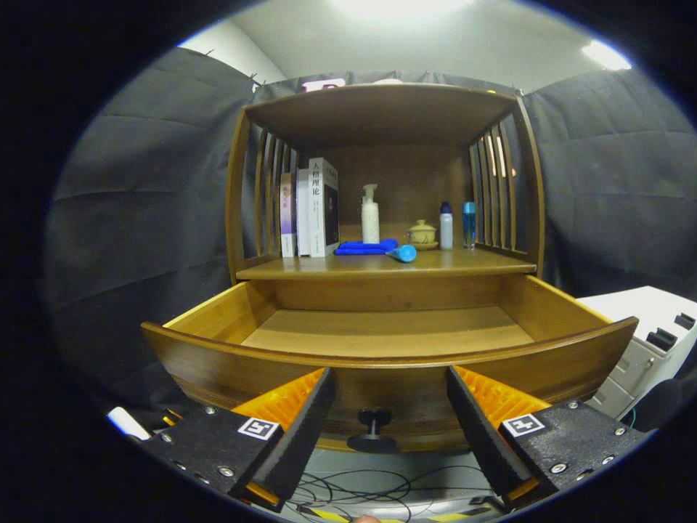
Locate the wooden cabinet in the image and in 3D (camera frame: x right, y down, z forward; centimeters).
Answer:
(384, 181), at (9.9, -27.0, 66.2)

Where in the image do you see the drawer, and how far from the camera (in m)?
(388, 341), 0.345 m

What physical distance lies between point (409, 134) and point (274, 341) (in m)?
0.642

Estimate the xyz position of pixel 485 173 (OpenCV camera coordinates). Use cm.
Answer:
(34.7, -27.4, 51.0)

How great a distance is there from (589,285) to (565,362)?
1070 mm

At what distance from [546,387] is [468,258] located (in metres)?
0.340

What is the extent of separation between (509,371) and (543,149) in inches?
52.12

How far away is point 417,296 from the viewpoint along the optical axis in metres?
0.454

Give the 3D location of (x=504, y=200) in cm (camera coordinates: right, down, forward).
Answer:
(33.7, -16.2, 42.7)

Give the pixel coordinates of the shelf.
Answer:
(388, 265)

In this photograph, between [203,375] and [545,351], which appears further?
[203,375]

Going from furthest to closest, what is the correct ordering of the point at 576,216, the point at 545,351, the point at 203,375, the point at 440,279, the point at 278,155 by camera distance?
the point at 576,216 → the point at 278,155 → the point at 440,279 → the point at 203,375 → the point at 545,351

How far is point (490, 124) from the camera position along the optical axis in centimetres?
40.4

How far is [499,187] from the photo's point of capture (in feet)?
1.400

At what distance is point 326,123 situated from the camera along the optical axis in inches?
18.87

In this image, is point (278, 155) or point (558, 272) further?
point (558, 272)

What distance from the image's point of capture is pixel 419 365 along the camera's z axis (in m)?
0.134

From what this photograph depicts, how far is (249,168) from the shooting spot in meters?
0.826

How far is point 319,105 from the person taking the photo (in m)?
0.384

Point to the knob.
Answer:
(373, 420)

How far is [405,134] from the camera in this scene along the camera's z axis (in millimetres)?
547
